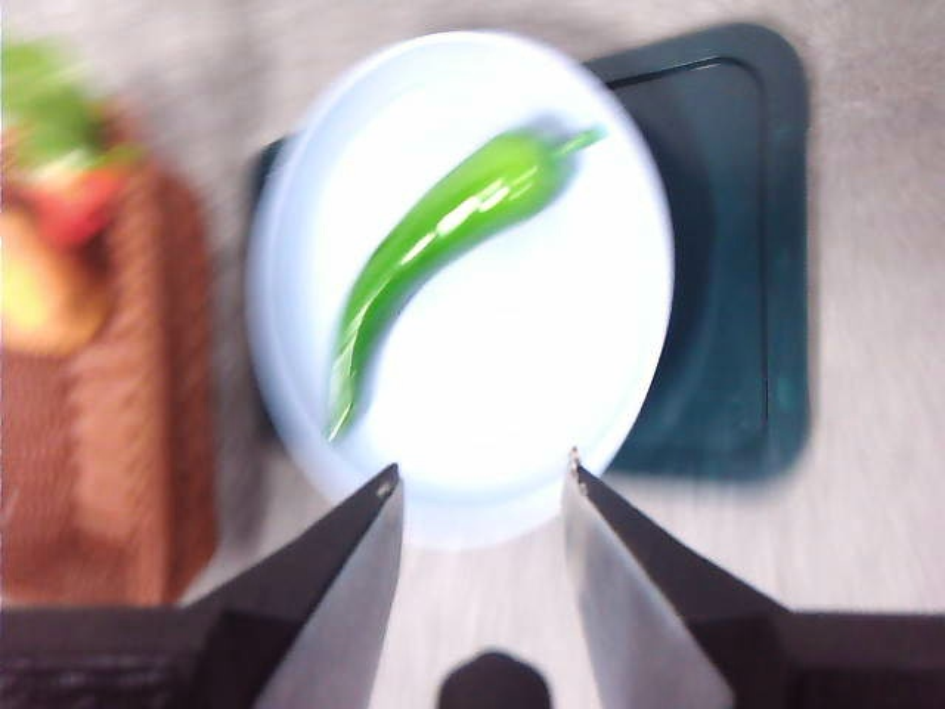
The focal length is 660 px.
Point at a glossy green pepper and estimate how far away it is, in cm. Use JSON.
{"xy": [520, 170], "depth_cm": 24.0}
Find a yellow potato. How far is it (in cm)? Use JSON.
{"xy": [53, 296], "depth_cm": 38.6}
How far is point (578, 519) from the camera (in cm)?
11.6
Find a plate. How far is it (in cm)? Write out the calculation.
Location: (520, 358)
Edge pixels: (459, 33), (459, 545)
Span in pixels = 545 − 33 = 512 px
Real span ≈ 21.2 cm
Distance from the camera = focal length × real span ÷ span in pixels = 660 × 21.2 ÷ 512 = 27.3 cm
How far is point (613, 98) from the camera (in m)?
0.252
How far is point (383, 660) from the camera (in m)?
0.330
